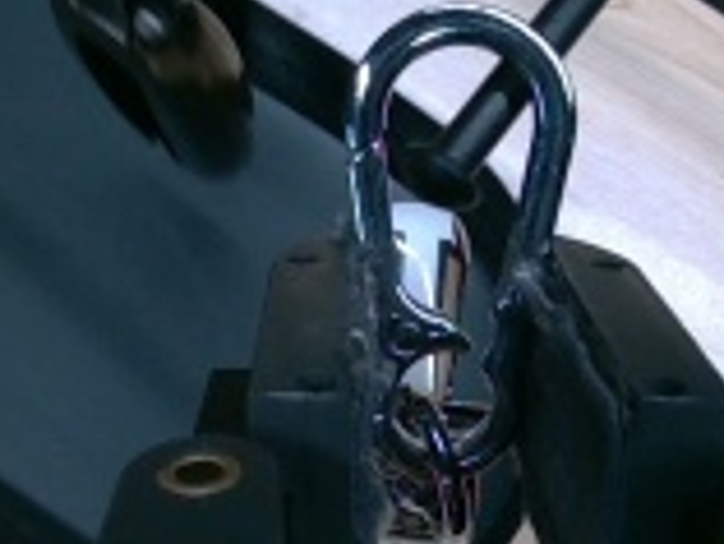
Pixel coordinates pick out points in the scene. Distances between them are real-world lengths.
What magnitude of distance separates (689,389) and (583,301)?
17 millimetres

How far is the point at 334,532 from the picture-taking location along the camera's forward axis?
0.081 m

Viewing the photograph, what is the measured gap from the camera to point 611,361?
0.082 metres

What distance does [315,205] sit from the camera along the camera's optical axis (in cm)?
29.0

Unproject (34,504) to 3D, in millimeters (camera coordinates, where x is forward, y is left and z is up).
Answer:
(272, 89, -63)

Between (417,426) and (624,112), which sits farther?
(624,112)

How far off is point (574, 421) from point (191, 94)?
118mm

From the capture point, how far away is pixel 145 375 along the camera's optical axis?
0.279 m

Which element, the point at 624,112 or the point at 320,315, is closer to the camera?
the point at 320,315

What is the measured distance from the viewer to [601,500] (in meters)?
0.079

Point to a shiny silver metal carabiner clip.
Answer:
(449, 223)

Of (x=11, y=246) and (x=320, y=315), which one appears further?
(x=11, y=246)

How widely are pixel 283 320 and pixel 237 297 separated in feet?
0.639

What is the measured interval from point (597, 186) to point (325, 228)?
0.082 metres

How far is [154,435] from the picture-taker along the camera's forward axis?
27.6cm

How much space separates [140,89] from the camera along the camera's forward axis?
0.183m

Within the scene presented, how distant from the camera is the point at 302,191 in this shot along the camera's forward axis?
29.1cm

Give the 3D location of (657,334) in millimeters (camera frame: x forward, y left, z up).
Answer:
(86, -25, -5)
